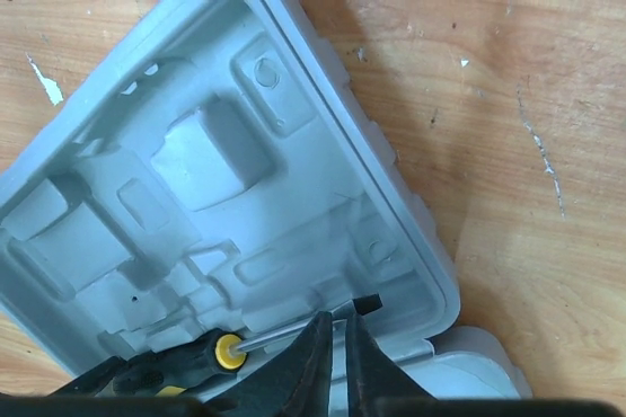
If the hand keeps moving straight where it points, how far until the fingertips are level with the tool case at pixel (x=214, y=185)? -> 29mm
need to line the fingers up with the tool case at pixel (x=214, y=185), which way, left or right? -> left
